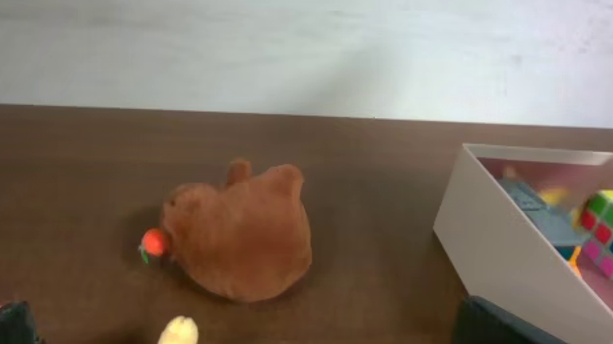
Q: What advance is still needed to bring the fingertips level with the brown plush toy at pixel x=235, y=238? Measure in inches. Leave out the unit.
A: 6.9
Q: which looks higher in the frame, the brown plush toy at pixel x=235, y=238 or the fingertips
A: the brown plush toy at pixel x=235, y=238
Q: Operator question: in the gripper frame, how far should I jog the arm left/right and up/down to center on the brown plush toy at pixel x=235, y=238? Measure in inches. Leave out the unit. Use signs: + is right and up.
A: (-0.4, -4.0)
